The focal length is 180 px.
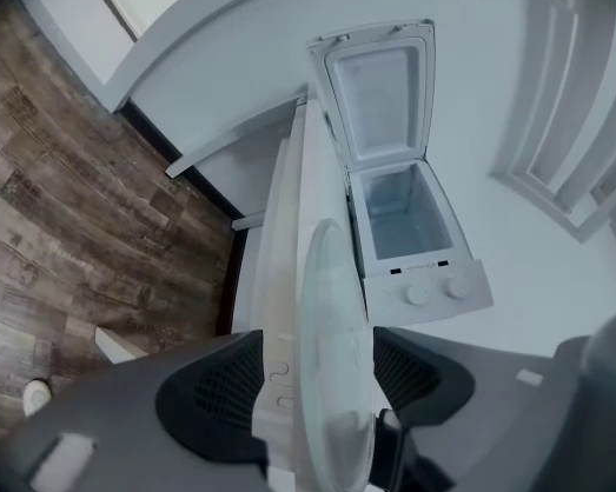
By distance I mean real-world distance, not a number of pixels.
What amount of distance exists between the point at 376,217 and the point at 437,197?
1.005 ft

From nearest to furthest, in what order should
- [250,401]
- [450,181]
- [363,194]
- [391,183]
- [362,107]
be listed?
[250,401]
[362,107]
[363,194]
[391,183]
[450,181]

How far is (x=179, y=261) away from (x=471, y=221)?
4.314ft

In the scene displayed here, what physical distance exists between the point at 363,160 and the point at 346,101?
6.63 inches

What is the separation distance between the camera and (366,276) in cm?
34.7

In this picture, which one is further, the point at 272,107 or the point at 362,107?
the point at 272,107

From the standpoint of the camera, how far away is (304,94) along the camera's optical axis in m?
0.449

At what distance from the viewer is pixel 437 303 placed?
0.253 m

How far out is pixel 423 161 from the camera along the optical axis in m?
0.416

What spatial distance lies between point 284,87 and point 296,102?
7.2 cm

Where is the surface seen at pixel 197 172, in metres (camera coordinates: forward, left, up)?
(0.741, 0.526, 0.345)

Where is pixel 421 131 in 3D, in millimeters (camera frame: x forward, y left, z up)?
(343, -273, 286)

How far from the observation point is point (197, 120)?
20.42 inches

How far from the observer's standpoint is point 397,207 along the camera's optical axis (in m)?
0.617

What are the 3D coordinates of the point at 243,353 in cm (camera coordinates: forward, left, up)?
(7.4, 3.1, -5.0)

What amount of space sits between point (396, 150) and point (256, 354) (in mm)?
523

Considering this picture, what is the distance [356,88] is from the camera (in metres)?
0.280

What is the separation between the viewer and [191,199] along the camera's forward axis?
31.50 inches

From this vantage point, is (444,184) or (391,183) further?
(444,184)

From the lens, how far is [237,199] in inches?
35.68

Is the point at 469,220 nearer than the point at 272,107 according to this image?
No

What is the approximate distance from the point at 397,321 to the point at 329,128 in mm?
424

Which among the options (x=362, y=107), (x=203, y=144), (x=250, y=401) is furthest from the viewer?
(x=203, y=144)
